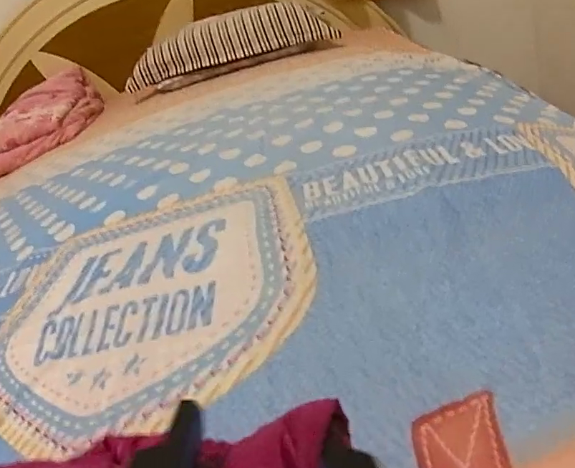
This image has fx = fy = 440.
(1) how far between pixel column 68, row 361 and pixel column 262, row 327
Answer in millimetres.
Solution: 171
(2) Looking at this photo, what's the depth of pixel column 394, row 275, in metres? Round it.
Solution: 0.32
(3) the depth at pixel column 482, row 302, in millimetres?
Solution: 273
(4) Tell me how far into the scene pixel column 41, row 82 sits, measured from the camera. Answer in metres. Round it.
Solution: 1.47
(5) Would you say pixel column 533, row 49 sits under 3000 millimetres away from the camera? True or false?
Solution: true
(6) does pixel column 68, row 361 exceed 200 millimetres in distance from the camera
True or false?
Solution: true
